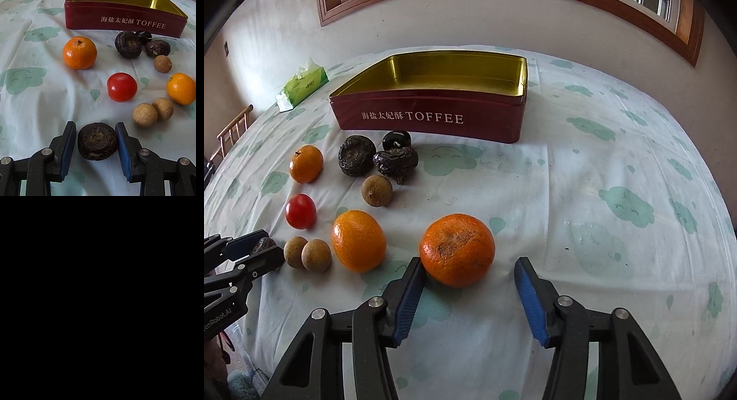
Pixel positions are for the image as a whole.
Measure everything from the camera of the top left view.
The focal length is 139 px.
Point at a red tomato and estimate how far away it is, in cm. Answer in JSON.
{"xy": [121, 87], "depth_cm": 13.0}
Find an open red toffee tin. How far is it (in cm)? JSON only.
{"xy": [126, 21], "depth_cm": 20.5}
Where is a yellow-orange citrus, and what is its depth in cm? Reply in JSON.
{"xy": [181, 88], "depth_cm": 13.1}
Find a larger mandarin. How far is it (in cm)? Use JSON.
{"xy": [79, 52], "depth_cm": 14.6}
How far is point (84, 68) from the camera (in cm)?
16.0
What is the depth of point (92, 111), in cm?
13.8
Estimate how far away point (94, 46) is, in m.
0.156
